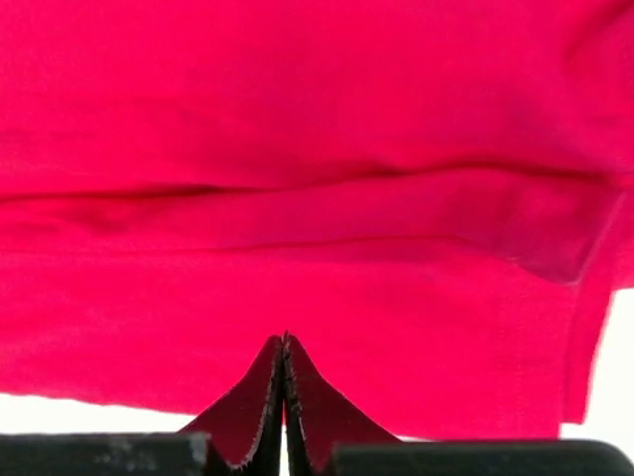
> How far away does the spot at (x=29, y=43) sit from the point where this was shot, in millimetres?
The depth is 160 mm.
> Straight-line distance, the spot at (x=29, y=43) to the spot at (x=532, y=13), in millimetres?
Roughly 148 mm.
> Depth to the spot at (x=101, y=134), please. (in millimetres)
Its depth is about 169 mm.
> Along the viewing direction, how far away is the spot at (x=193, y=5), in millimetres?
Somewhere near 151 mm.
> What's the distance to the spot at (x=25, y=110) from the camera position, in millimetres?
About 169 mm from the camera.
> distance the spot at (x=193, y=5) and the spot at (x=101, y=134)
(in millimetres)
My estimate is 51 mm.
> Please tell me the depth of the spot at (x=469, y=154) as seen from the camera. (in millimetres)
The depth is 159 mm.
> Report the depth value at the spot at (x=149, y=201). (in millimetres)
It's 185 mm away.
